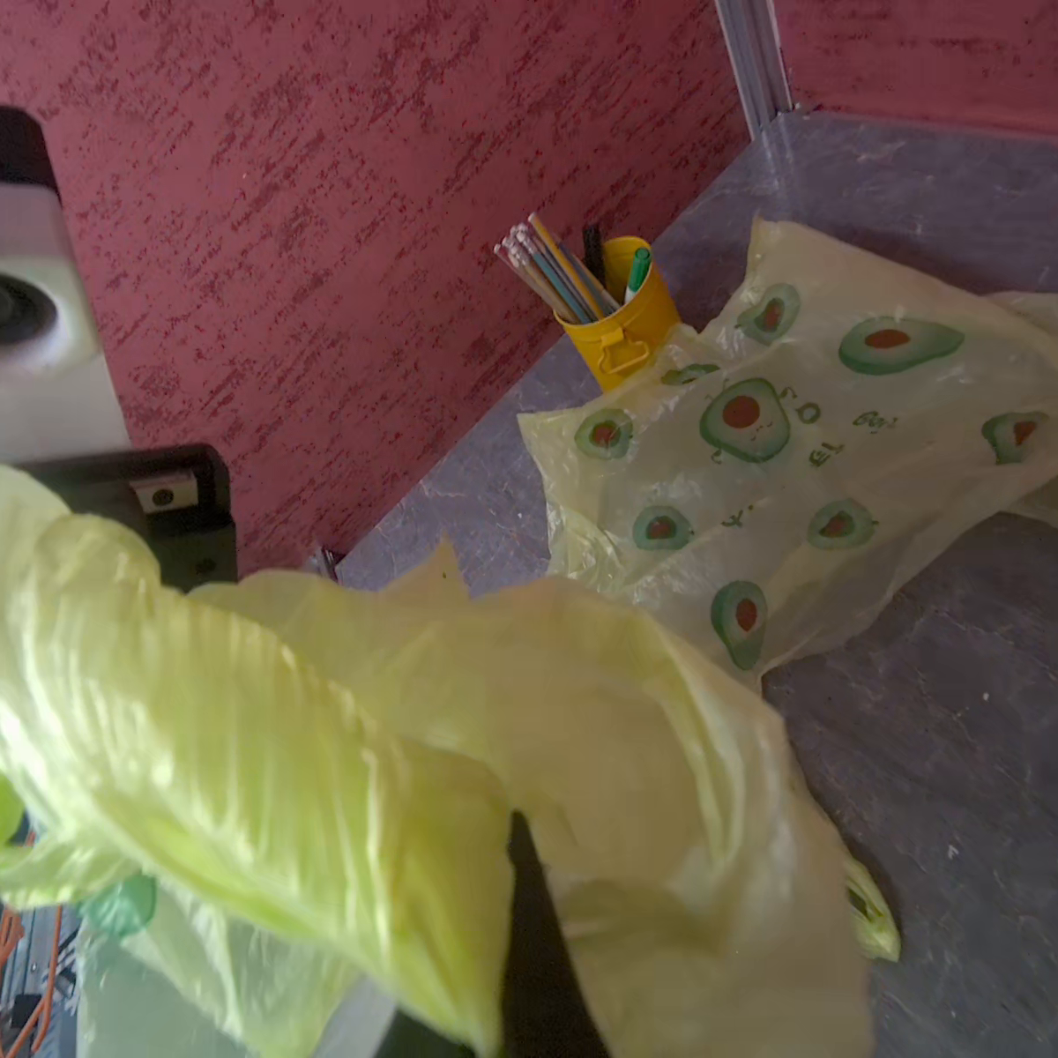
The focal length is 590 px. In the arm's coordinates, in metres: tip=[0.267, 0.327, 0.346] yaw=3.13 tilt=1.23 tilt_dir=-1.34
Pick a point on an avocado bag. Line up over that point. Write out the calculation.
Avocado bag: at (875, 406)
Spot straight below the gripper: (836, 994)
Gap right in the picture ≈ 0.136 m
Gap up in the picture ≈ 0.301 m
Picture right, in the arm's axes = (cos(yaw), sin(yaw)) = (cos(3.13), sin(3.13)) = (-1.000, 0.012)
Picture up, in the arm's axes = (-sin(yaw), cos(yaw)) = (-0.012, -1.000)
Move = gap right × picture right + gap up × picture up = 0.136 × (-1.000, 0.012) + 0.301 × (-0.012, -1.000) = (-0.140, -0.299) m
Target = tip + move = (0.267, 0.327) + (-0.140, -0.299) = (0.127, 0.028) m
Distance to move = √((-0.140)² + (-0.299)²) = 0.330 m
Already lined up (within 0.02 m)? 0.330 ≥ 0.02, so no
